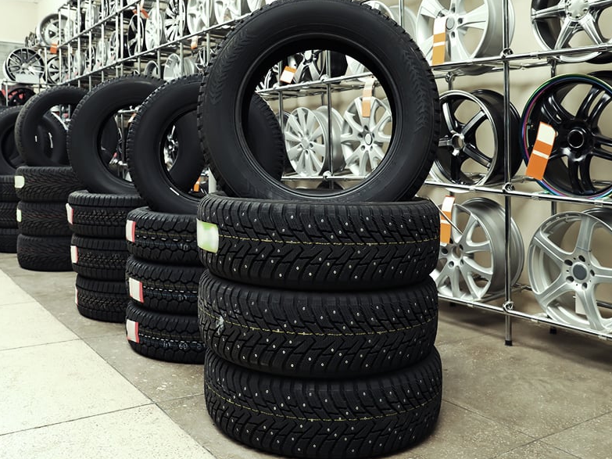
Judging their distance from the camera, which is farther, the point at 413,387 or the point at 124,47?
the point at 124,47

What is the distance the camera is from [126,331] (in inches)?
139

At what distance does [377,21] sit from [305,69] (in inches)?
120

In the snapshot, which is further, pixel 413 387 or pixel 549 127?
pixel 549 127

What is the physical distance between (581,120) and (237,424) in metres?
2.24

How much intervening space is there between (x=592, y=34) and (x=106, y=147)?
15.0 feet

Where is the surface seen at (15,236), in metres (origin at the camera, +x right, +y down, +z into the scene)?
(-2.96, 0.07, 6.56)

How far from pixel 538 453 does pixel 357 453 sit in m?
0.60

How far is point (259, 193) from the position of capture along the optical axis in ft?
7.29

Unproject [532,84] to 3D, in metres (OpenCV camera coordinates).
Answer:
(1.38, -0.88, 3.88)

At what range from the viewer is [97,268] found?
3865mm

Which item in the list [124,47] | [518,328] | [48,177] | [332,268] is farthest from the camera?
[124,47]

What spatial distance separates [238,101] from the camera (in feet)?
7.50

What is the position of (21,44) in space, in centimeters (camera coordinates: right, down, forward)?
(-707, -459, 1602)

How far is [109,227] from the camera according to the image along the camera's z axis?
3.88 metres

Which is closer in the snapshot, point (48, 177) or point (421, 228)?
point (421, 228)

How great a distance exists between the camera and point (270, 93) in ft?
18.9

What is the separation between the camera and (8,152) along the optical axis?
7.87m

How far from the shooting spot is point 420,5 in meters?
4.18

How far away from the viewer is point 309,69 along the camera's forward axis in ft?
17.0

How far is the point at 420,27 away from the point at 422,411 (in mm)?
2866

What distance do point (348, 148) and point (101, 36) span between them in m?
7.04

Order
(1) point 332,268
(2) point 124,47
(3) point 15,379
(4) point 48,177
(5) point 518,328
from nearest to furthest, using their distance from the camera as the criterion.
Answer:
(1) point 332,268 < (3) point 15,379 < (5) point 518,328 < (4) point 48,177 < (2) point 124,47
